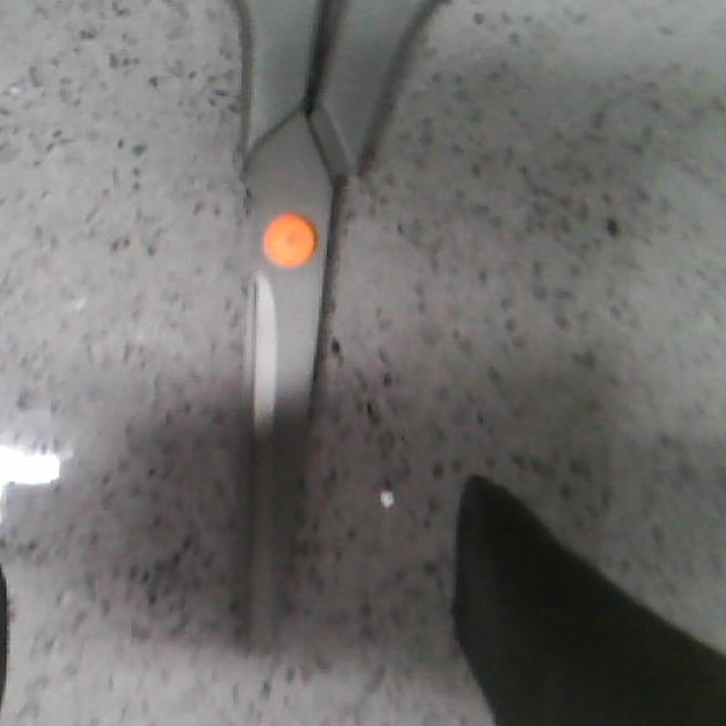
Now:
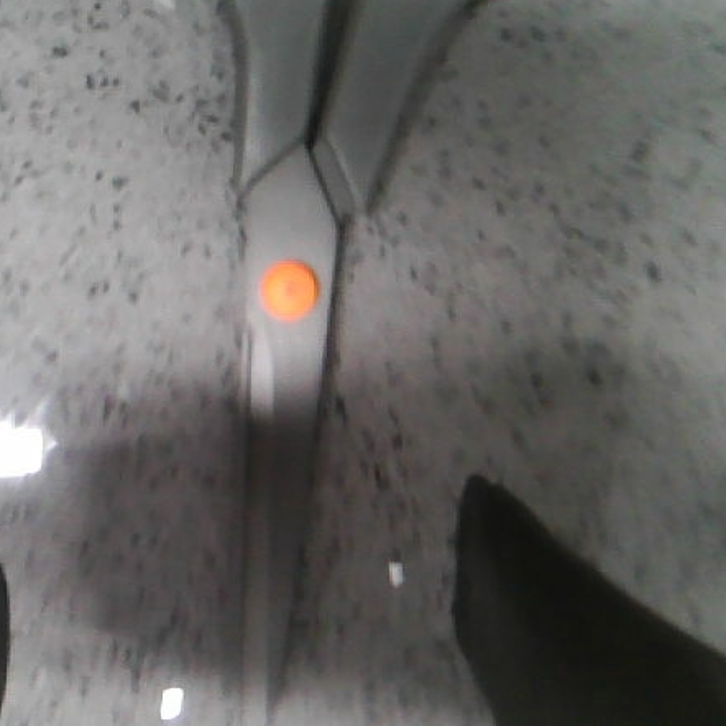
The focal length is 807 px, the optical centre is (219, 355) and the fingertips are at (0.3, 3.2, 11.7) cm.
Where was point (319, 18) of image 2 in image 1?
[315, 2]
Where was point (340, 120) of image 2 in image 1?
[335, 90]
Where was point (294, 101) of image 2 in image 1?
[294, 73]
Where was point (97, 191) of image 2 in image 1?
[119, 157]
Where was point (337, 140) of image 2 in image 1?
[332, 108]
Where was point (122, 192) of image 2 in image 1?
[141, 158]
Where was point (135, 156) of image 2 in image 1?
[153, 126]
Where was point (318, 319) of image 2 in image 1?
[316, 266]
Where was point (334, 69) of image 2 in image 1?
[329, 45]
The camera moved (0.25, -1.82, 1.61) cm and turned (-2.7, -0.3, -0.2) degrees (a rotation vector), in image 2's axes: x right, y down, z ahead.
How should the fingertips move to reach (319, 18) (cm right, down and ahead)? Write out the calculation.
In image 1: (315, 2)
Lens distortion: small
With the camera's turn undone = (315, 2) rotated by (2.7, 0.3, 0.2) degrees = (323, -44)
Shift in y = -44 - 18 = -62 px
Pixels from centre = -44 - 355 = -399 px
Depth = (focal length × move down - pixels from centre × move ahead) / shift = (807 × (-1.82) - (-399) × 1.61) / (-62) = (-1468.74 - (-642.39)) / (-62) = -826.35 / (-62) = 13.3 cm
Right of the camera = (x - centre x) × depth / focal length = (319 - 219) × 13.3 / 807 = 1.6 cm
Down from the camera = (y - centre y) × depth / focal length = (18 - 355) × 13.3 / 807 = -5.6 cm
From the fingertips = (right, down, depth) - fingertips = (1.6, -5.6, 13.3) - (0.3, 3.2, 11.7) = (1.3, -8.8, 1.6) cm
Between the fingers? no
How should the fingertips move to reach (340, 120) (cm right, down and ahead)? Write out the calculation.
In image 1: (335, 90)
Lens distortion: small
With the camera's turn undone = (335, 90) rotated by (2.7, 0.3, 0.2) degrees = (342, 47)
Shift in y = 47 - 120 = -73 px
Pixels from centre = 47 - 355 = -308 px
Depth = (focal length × move down - pixels from centre × move ahead) / shift = (807 × (-1.82) - (-308) × 1.61) / (-73) = (-1468.74 - (-495.88)) / (-73) = -972.86 / (-73) = 13.3 cm
Right of the camera = (x - centre x) × depth / focal length = (340 - 219) × 13.3 / 807 = 2.0 cm
Down from the camera = (y - centre y) × depth / focal length = (120 - 355) × 13.3 / 807 = -3.9 cm
From the fingertips = (right, down, depth) - fingertips = (2.0, -3.9, 13.3) - (0.3, 3.2, 11.7) = (1.7, -7.1, 1.6) cm
Between the fingers? no
